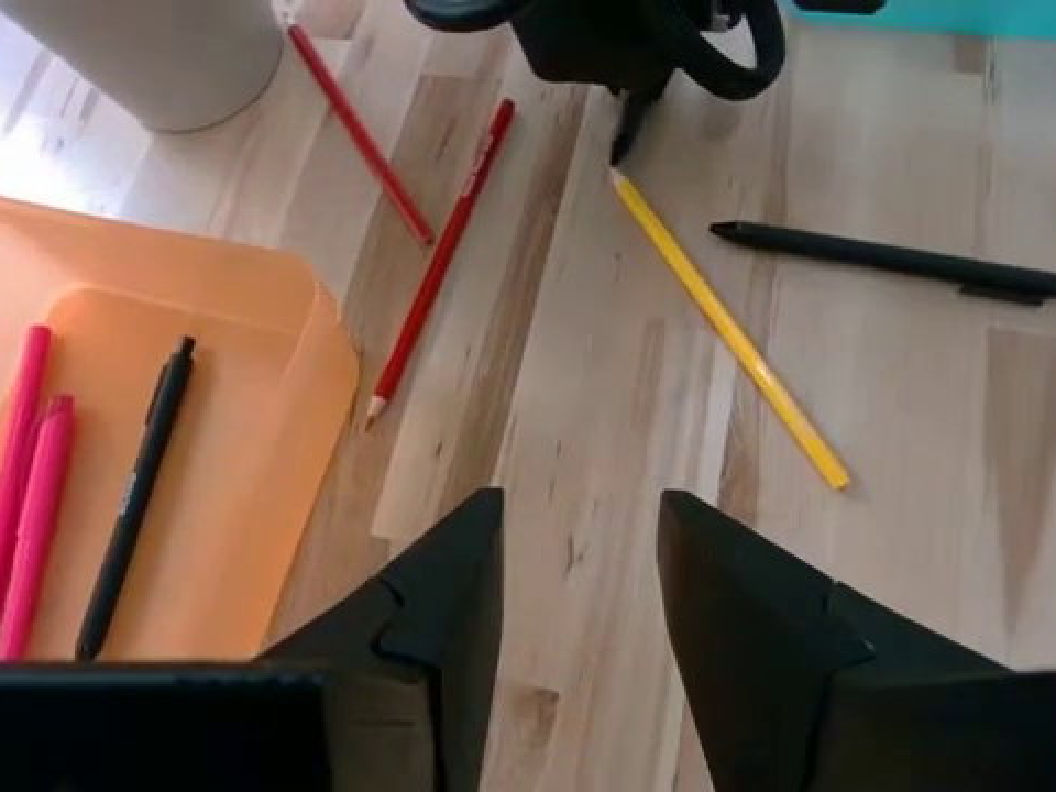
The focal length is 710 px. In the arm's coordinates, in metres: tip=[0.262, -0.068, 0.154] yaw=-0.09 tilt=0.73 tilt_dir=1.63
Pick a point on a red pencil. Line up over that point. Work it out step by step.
Red pencil: pixel (427, 289)
Going straight down, the gripper lands at: (617, 614)
Gap right in the image: about -0.077 m
Gap up in the image: about 0.140 m
Image right, in the arm's axes = (cos(yaw), sin(yaw)) = (cos(-0.09), sin(-0.09)) = (0.996, -0.090)
Image up, in the arm's axes = (-sin(yaw), cos(yaw)) = (0.090, 0.996)
Move = gap right * image right + gap up * image up = -0.077 * (0.996, -0.090) + 0.140 * (0.090, 0.996) = (-0.064, 0.146) m
Target = tip + move = (0.262, -0.068) + (-0.064, 0.146) = (0.198, 0.078) m
Length of the move = sqrt((-0.064)^2 + 0.146^2) = 0.159 m
Lined up before moving (within 0.02 m)? 0.159 >= 0.02, so no
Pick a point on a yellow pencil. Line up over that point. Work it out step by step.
Yellow pencil: pixel (804, 432)
Going straight down, the gripper lands at: (617, 614)
Gap right in the image: about 0.075 m
Gap up in the image: about 0.066 m
Image right, in the arm's axes = (cos(yaw), sin(yaw)) = (cos(-0.09), sin(-0.09)) = (0.996, -0.090)
Image up, in the arm's axes = (-sin(yaw), cos(yaw)) = (0.090, 0.996)
Move = gap right * image right + gap up * image up = 0.075 * (0.996, -0.090) + 0.066 * (0.090, 0.996) = (0.081, 0.059) m
Target = tip + move = (0.262, -0.068) + (0.081, 0.059) = (0.343, -0.009) m
Length of the move = sqrt(0.081^2 + 0.059^2) = 0.100 m
Lined up before moving (within 0.02 m)? 0.100 >= 0.02, so no
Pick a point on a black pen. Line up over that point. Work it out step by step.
Black pen: pixel (174, 377)
Going straight down, the gripper lands at: (617, 614)
Gap right in the image: about -0.191 m
Gap up in the image: about 0.103 m
Image right, in the arm's axes = (cos(yaw), sin(yaw)) = (cos(-0.09), sin(-0.09)) = (0.996, -0.090)
Image up, in the arm's axes = (-sin(yaw), cos(yaw)) = (0.090, 0.996)
Move = gap right * image right + gap up * image up = -0.191 * (0.996, -0.090) + 0.103 * (0.090, 0.996) = (-0.181, 0.120) m
Target = tip + move = (0.262, -0.068) + (-0.181, 0.120) = (0.081, 0.052) m
Length of the move = sqrt((-0.181)^2 + 0.120^2) = 0.217 m
Lined up before moving (within 0.02 m)? 0.217 >= 0.02, so no
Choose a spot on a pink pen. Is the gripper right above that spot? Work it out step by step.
Pink pen: pixel (7, 487)
Going straight down, the gripper lands at: (617, 614)
Gap right in the image: about -0.260 m
Gap up in the image: about 0.055 m
Image right, in the arm's axes = (cos(yaw), sin(yaw)) = (cos(-0.09), sin(-0.09)) = (0.996, -0.090)
Image up, in the arm's axes = (-sin(yaw), cos(yaw)) = (0.090, 0.996)
Move = gap right * image right + gap up * image up = -0.260 * (0.996, -0.090) + 0.055 * (0.090, 0.996) = (-0.254, 0.078) m
Target = tip + move = (0.262, -0.068) + (-0.254, 0.078) = (0.008, 0.010) m
Length of the move = sqrt((-0.254)^2 + 0.078^2) = 0.266 m
Lined up (within 0.02 m)? 0.266 >= 0.02, so no
